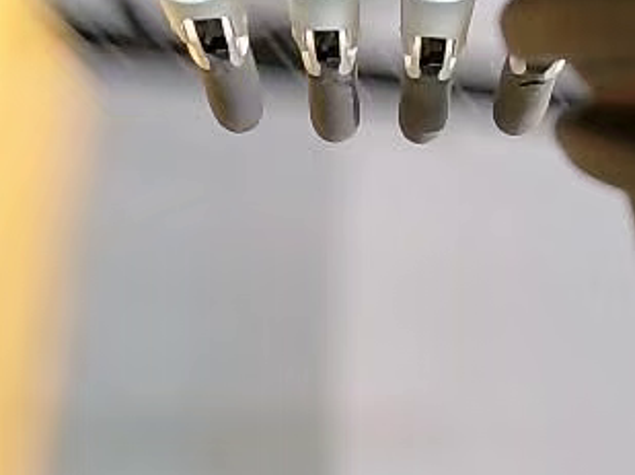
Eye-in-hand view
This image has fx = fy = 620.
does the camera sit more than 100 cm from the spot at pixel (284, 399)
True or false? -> False
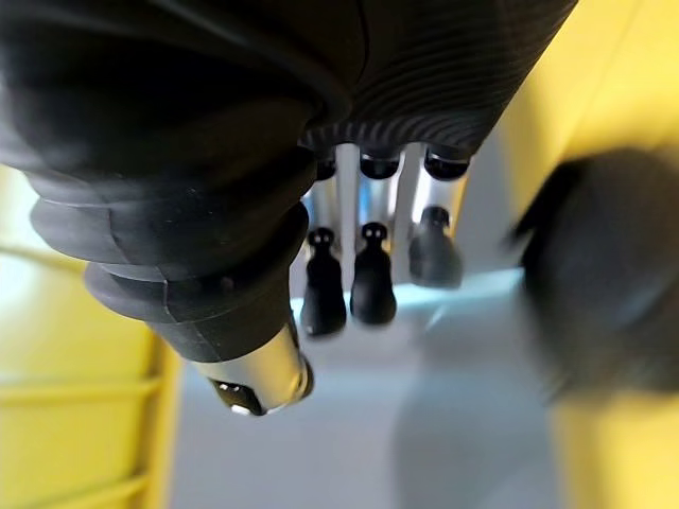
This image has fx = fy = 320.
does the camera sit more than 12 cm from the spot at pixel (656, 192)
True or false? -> True
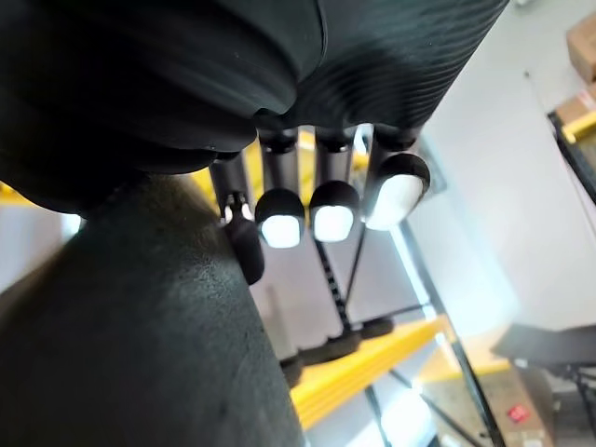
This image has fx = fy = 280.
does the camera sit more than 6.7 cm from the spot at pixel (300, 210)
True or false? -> True
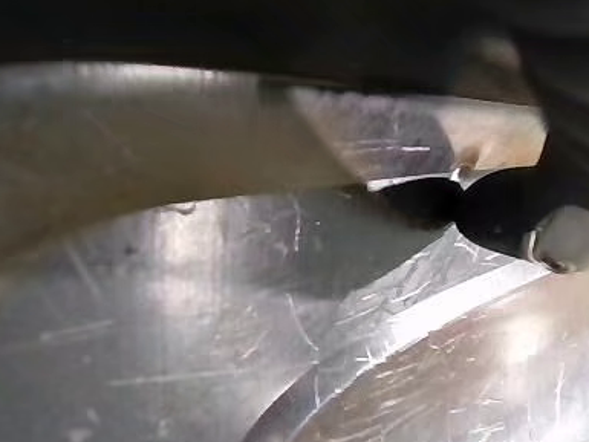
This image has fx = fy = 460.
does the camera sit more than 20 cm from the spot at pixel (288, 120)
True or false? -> False
